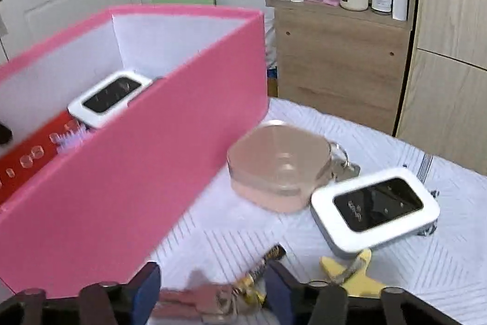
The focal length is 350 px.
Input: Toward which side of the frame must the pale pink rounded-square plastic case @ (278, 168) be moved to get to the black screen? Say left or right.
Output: right
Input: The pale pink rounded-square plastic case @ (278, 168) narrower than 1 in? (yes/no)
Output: No.
